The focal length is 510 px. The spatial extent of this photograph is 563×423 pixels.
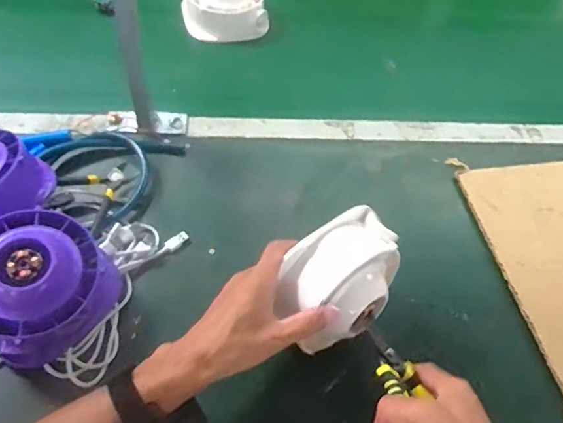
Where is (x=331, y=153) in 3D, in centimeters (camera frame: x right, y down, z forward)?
(6.6, -7.7, 68.1)

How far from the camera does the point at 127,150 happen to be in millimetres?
650

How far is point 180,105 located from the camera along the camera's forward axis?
0.705 m

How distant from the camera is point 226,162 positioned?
660mm

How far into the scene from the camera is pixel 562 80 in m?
0.915

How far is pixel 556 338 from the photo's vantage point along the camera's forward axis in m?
0.551

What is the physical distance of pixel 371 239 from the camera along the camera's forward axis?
45.8 centimetres

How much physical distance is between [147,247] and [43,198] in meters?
0.128

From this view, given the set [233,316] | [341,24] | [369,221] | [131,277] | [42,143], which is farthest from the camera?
[341,24]

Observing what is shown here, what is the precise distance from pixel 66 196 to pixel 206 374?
12.31 inches

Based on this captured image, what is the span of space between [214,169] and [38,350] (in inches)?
11.38

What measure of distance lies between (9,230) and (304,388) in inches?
12.77

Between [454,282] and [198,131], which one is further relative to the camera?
[198,131]

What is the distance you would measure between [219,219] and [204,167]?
0.264 ft

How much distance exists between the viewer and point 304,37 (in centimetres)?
83.6

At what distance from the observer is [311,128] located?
705 millimetres

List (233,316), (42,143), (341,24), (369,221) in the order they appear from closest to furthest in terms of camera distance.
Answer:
(233,316)
(369,221)
(42,143)
(341,24)

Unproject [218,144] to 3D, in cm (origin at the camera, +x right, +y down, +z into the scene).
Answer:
(-8.4, -8.9, 67.8)

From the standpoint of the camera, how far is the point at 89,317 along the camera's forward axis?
506 mm

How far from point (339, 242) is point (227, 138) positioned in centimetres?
29.9

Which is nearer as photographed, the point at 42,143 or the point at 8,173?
the point at 8,173

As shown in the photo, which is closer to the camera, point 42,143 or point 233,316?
point 233,316

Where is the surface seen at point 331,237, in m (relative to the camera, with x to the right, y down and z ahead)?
(0.044, 0.023, 0.448)
